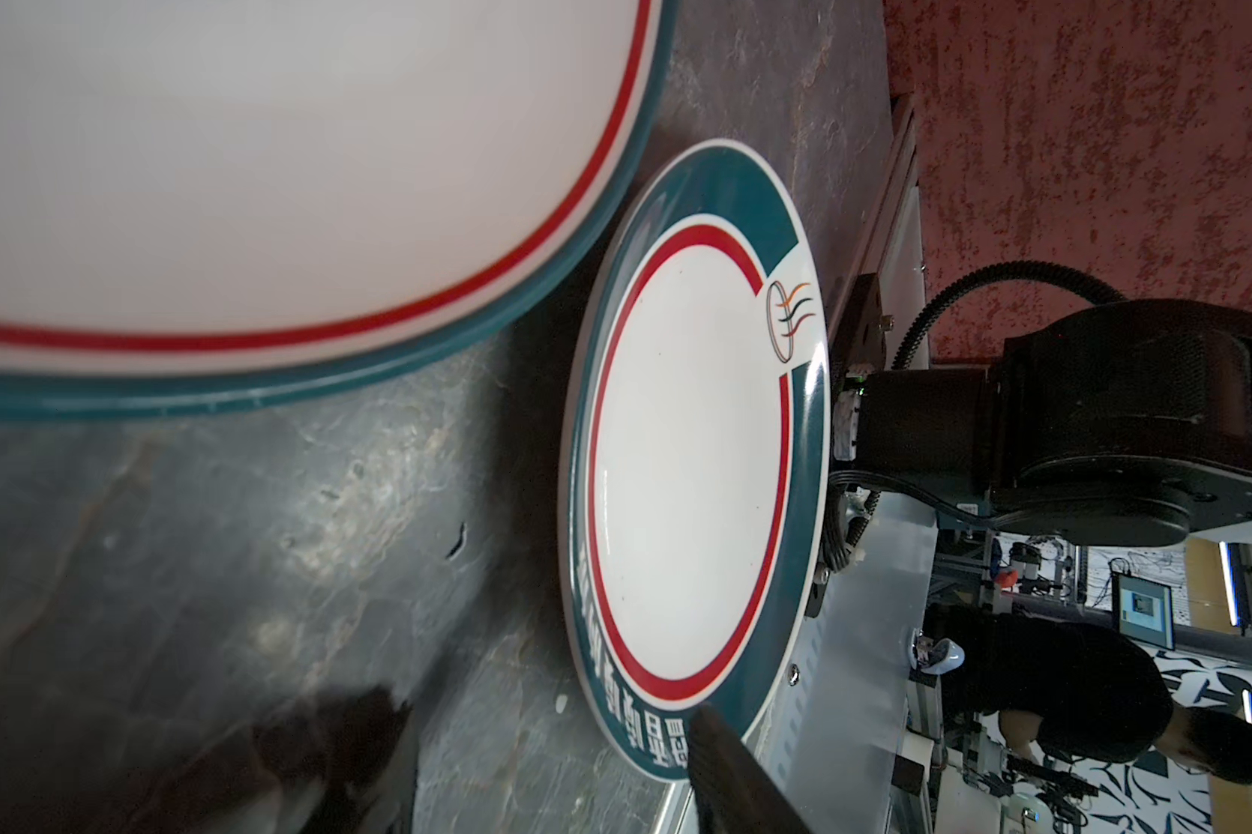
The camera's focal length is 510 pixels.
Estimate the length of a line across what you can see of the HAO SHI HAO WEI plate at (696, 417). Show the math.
Real size ~ 16.4 cm
Edges: (671, 779), (719, 141)
Size in pixels = sqrt((719 - 671)**2 + (779 - 141)**2) = 640 px
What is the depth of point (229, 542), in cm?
7.4
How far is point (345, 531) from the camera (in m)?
0.087
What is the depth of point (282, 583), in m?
0.080
